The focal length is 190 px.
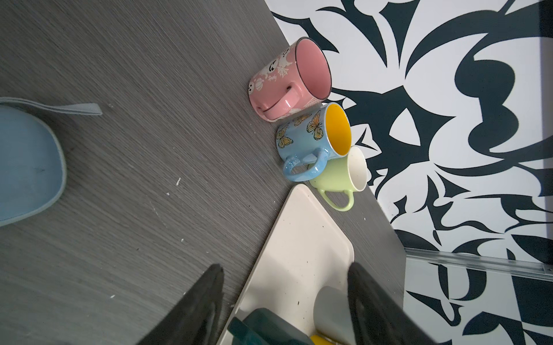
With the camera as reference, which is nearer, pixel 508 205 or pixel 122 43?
pixel 122 43

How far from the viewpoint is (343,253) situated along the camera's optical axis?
478 mm

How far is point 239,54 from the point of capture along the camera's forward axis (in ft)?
1.117

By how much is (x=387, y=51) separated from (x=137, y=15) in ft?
1.445

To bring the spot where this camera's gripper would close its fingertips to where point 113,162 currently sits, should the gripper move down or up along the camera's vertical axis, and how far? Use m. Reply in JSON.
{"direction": "up", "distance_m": 0.053}

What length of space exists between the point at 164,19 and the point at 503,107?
629 mm

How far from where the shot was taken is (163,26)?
0.840ft

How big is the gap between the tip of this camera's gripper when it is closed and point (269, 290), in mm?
260

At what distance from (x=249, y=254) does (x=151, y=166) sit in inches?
7.09

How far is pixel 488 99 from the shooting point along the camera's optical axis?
1.302 feet

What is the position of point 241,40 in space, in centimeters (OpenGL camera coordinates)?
(-7.6, 20.9, -34.8)

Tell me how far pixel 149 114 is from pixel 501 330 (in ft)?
3.431

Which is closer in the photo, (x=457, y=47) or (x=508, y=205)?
(x=457, y=47)

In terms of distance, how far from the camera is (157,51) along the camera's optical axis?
247 mm

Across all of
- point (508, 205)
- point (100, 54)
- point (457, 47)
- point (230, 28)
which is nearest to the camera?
point (100, 54)

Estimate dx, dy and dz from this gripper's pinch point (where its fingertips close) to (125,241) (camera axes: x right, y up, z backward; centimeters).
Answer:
(-16.4, -2.3, -10.7)

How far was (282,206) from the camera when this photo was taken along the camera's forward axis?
13.84 inches

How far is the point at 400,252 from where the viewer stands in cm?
77.1

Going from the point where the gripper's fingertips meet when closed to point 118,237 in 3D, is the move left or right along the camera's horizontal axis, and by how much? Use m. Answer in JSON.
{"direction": "left", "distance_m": 0.168}

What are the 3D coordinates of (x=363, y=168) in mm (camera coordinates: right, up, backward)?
(165, -8, -402)

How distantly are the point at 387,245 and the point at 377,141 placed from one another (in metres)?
0.369

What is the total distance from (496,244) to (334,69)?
77.0 cm

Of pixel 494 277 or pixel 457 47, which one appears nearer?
pixel 457 47

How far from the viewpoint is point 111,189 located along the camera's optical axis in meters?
0.199

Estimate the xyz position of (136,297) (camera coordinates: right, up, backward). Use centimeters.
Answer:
(-15.3, -12.9, -20.1)

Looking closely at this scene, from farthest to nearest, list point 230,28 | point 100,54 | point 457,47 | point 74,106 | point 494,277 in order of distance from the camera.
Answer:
1. point 494,277
2. point 457,47
3. point 230,28
4. point 100,54
5. point 74,106

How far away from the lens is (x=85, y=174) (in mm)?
187
